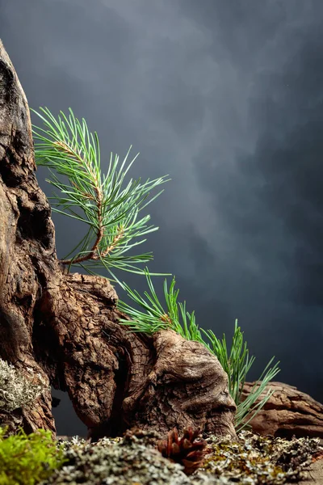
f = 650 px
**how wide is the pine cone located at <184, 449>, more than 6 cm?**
no

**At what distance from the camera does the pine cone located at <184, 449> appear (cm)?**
The pine cone located at <184, 449> sits about 52.5 cm away.

